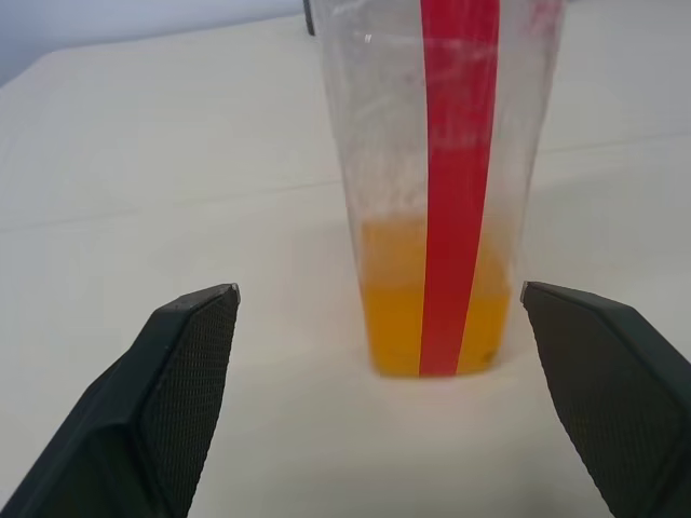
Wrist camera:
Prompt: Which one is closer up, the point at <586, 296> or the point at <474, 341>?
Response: The point at <586, 296>

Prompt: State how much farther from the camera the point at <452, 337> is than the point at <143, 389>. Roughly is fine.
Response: About 3 in

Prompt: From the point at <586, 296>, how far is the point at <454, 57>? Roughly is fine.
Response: About 2 in

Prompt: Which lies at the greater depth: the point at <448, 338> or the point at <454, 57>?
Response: The point at <448, 338>

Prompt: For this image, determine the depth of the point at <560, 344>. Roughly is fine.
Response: About 3 in

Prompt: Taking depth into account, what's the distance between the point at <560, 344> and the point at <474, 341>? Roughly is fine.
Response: About 2 in

